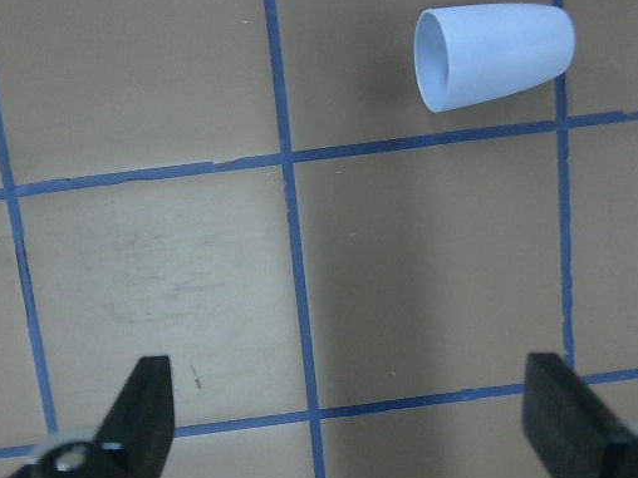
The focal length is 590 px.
Operator: Let's figure out how wide the cup is. In centimeters, please. Round it.
Robot: 7
Operator: how far away is the cup from the camera in this shot
In centimeters, please. Round it.
Robot: 43
Operator: How long is it, the cup in centimeters? Round it.
Robot: 12
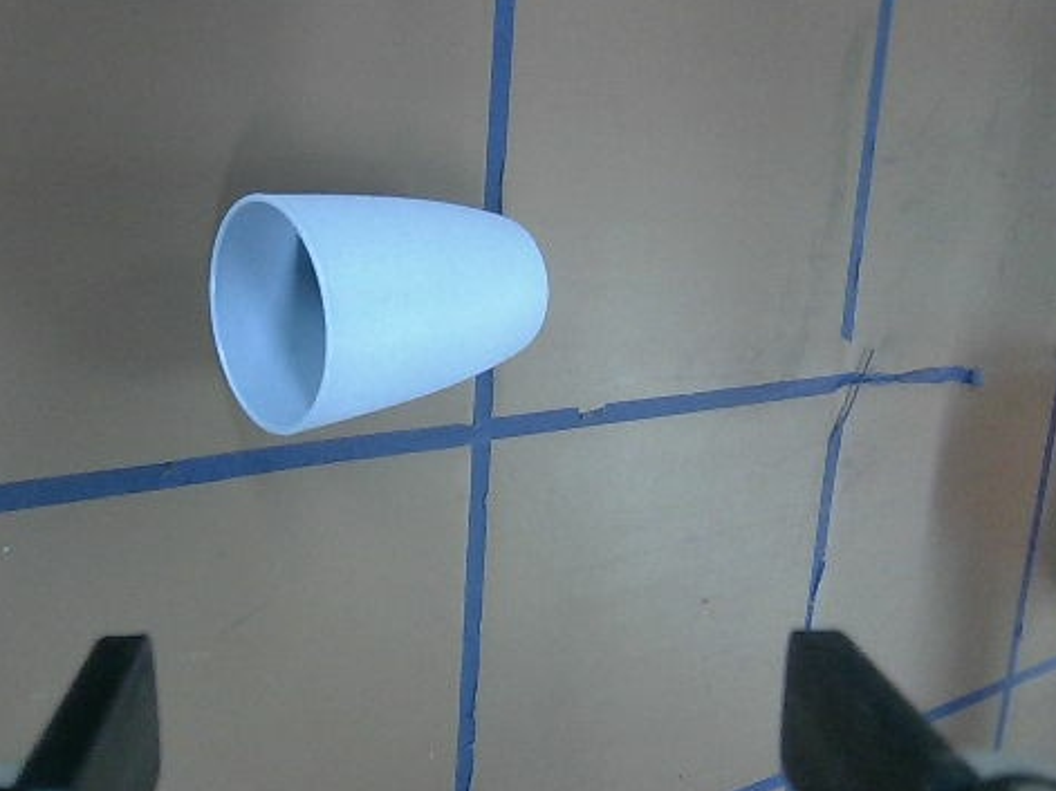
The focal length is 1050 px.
Operator: how far away is the cup from the camera in this shot
In centimeters, please. Round it.
Robot: 32
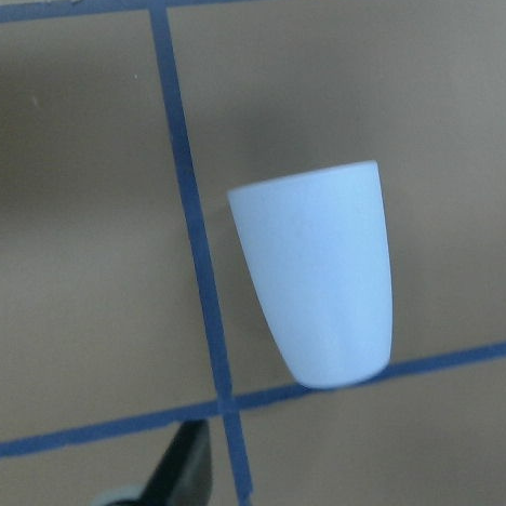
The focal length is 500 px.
Operator: how far away is the cup at (311, 227) from the camera in this shot
In centimeters, please. Round it.
Robot: 23
